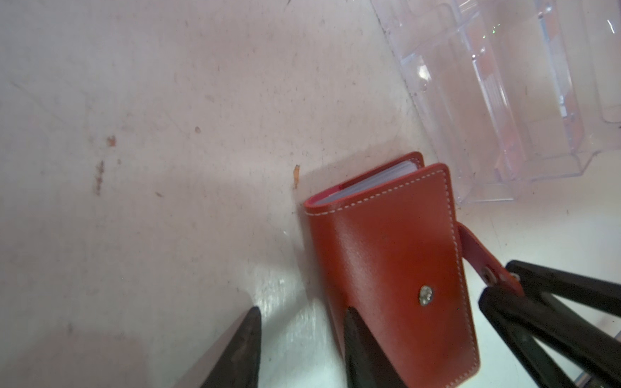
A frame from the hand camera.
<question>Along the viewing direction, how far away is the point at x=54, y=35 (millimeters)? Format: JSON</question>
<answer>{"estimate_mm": 65}</answer>
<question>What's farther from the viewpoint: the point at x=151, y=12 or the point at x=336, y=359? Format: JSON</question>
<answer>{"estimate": "point at x=336, y=359"}</answer>
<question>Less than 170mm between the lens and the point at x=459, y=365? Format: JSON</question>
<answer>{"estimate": true}</answer>
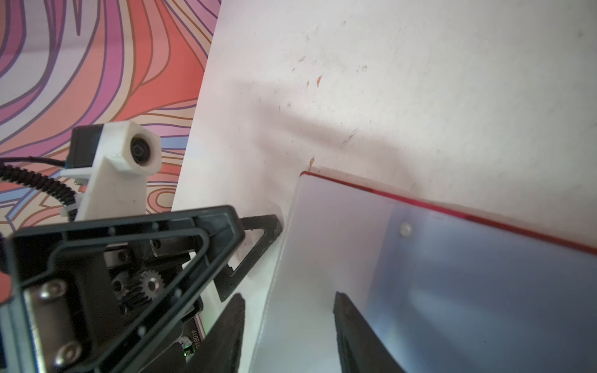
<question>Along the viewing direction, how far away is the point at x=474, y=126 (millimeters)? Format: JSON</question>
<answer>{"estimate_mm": 93}</answer>
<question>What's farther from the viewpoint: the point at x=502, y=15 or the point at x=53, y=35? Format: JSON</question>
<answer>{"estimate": "point at x=53, y=35"}</answer>
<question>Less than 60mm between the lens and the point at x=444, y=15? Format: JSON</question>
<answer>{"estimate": false}</answer>
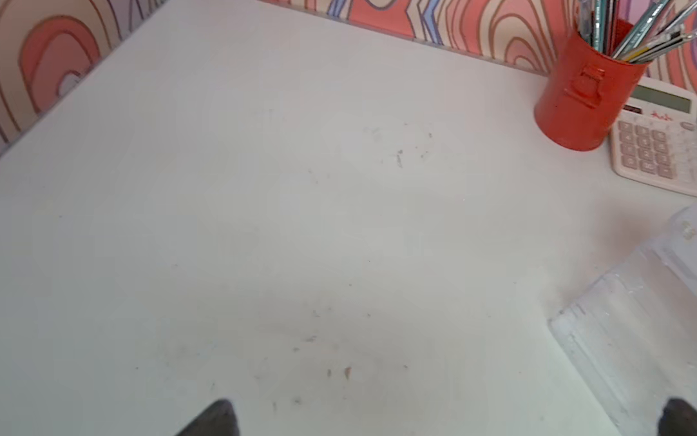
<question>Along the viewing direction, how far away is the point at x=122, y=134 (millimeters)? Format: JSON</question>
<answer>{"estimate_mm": 434}</answer>
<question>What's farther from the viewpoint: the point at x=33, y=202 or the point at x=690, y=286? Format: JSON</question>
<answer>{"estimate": "point at x=33, y=202"}</answer>
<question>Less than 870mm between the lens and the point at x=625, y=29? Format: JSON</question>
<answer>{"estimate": true}</answer>
